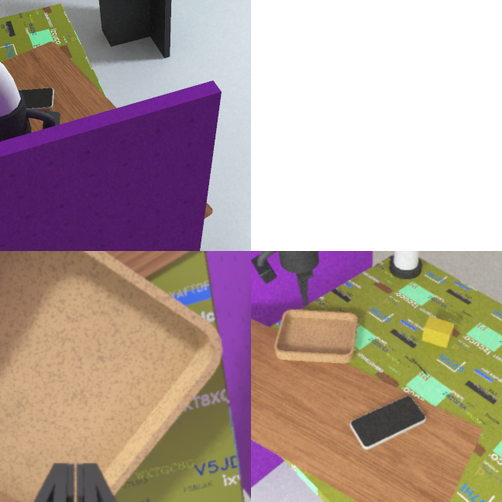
Work out how far pixel 188,422 is from the camera's viewpoint.
(A) 231 mm (B) 128 mm
A
how far apart pixel 19,256 and the tray at 47,372
(A) 68 mm (B) 38 mm
A
What's the depth of the tray at 47,372 in this frame?
(A) 198 mm (B) 302 mm
A
depth from camera for pixel 172,332
(A) 432 mm (B) 296 mm (C) 203 mm
C
distance pixel 47,305 and pixel 114,365
(A) 34 mm (B) 54 mm
B
I need the actual distance from pixel 172,332 to pixel 38,285, not the on-screen one.
(A) 83 mm (B) 17 mm (C) 38 mm
A
